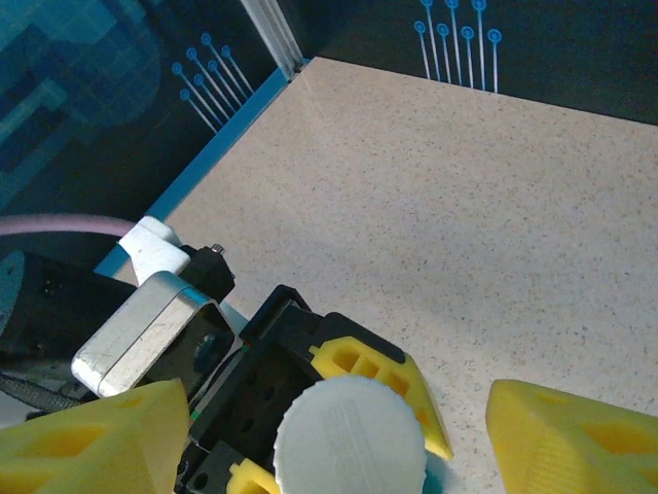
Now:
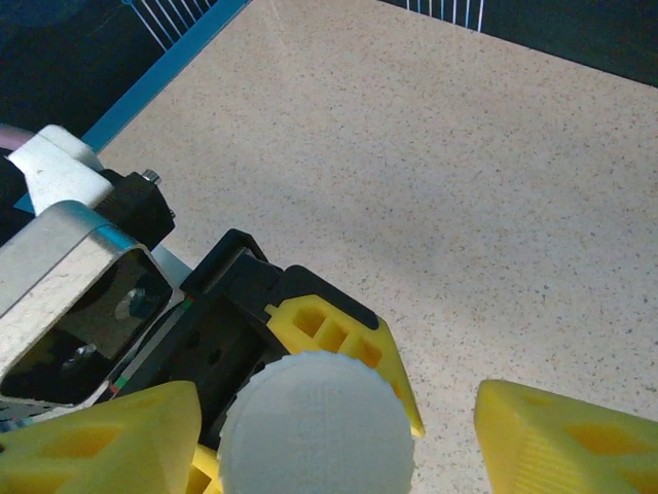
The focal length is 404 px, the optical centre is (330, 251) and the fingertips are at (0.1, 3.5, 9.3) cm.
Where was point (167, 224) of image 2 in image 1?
[229, 284]
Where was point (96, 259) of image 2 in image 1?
[183, 312]
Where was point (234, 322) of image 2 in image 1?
[284, 362]
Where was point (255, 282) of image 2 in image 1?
[300, 328]
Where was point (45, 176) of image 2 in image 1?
[144, 254]
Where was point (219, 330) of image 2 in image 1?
[272, 370]
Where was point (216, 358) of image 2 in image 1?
[271, 394]
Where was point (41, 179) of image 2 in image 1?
[141, 256]
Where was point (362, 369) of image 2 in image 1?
[382, 390]
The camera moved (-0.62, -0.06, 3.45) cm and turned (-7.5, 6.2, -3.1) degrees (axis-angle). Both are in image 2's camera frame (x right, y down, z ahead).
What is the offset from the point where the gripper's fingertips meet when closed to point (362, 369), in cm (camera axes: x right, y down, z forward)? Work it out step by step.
Same point in image 1: (382, 390)
Lens distortion: small
With the camera's turn undone = (382, 390) rotated by (7.5, -6.2, 3.1) degrees = (331, 334)
Disparity in y = 334 − 369 = -35 px
Pixels from centre = 334 − 251 = 83 px
Depth = (focal length × move down − pixels from centre × move ahead) / disparity = (404 × (-0.06) − 83 × 3.45) / (-35) = (-24.24 − 286.35) / (-35) = -310.59 / (-35) = 8.9 cm
Right of the camera = (x − centre x) × depth / focal length = (362 − 330) × 8.9 / 404 = 0.7 cm
Down from the camera = (y − centre y) × depth / focal length = (369 − 251) × 8.9 / 404 = 2.6 cm
Offset = (right, down, depth) − fingertips = (0.7, 2.6, 8.9) − (0.1, 3.5, 9.3) = (0.6, -0.9, -0.4) cm
If I closed now, would that point be between the fingertips? yes
